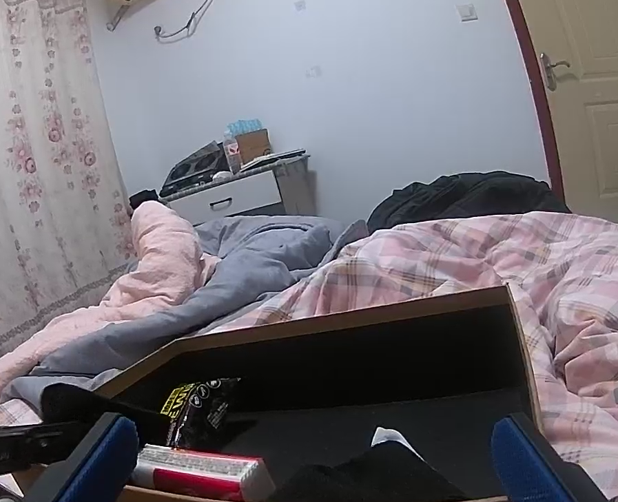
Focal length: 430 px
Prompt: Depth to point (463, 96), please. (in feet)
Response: About 5.6 feet.

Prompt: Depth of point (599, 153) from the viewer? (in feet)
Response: About 5.1 feet.

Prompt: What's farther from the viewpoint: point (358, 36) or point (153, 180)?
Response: Point (153, 180).

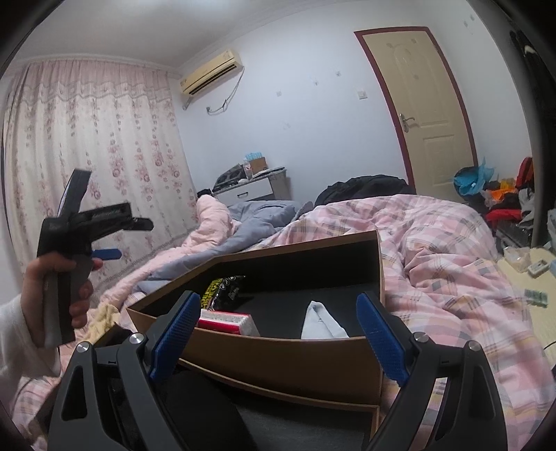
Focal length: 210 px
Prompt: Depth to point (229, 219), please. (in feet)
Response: About 2.1 feet.

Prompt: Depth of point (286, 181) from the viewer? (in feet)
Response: About 6.4 feet.

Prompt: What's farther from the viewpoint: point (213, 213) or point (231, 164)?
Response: Point (231, 164).

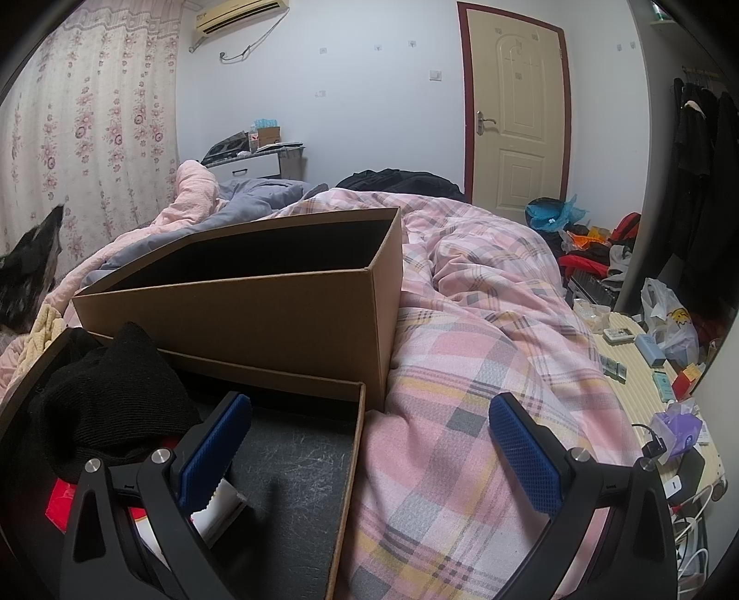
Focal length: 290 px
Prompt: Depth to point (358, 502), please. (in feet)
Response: About 0.3 feet.

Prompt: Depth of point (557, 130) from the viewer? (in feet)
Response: About 4.4 feet.

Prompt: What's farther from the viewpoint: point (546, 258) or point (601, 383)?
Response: Point (546, 258).

